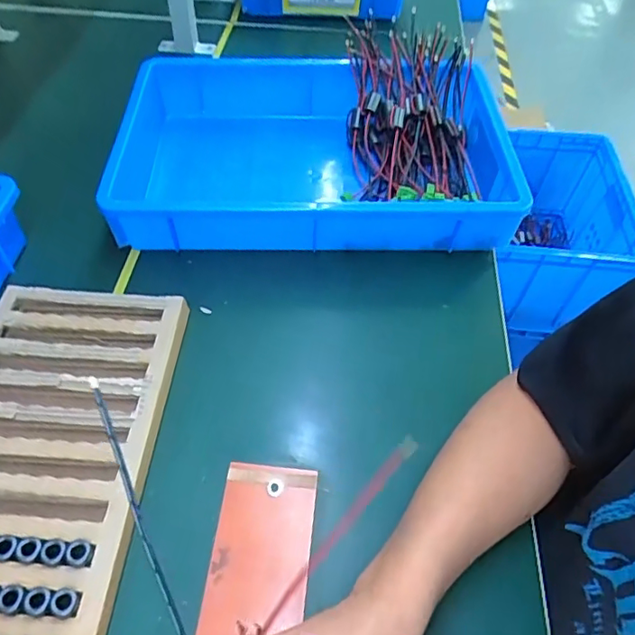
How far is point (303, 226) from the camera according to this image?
54.9 centimetres

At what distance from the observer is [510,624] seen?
38.0 centimetres

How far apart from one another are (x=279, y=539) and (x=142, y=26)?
733mm

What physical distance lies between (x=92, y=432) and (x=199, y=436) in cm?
8.7

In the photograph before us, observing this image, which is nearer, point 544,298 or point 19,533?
point 19,533

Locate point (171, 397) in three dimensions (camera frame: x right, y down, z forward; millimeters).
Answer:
(-126, 69, 470)

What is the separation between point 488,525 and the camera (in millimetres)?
375

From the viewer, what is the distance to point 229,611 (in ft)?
1.235

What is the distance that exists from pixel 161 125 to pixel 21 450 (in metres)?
0.419

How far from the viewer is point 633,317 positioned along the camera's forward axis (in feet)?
1.176

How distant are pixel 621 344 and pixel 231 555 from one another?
30.3 cm

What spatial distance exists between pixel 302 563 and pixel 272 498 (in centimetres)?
5.2

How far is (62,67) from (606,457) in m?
0.857

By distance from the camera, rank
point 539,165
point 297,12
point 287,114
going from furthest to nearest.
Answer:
point 539,165
point 297,12
point 287,114

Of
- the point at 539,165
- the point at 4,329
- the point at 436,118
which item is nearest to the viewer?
the point at 4,329

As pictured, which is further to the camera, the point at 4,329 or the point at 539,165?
the point at 539,165

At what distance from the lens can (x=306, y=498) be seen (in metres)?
0.425

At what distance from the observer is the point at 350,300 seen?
1.801 ft

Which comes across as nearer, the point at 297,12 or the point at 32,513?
the point at 32,513

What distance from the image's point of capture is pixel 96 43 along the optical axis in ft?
2.648

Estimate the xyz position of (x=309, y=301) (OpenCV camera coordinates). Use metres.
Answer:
(-0.008, -0.016, 0.557)

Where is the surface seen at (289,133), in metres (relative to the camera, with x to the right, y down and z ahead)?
(-0.037, -0.246, 0.732)

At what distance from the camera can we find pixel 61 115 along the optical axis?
0.778 metres
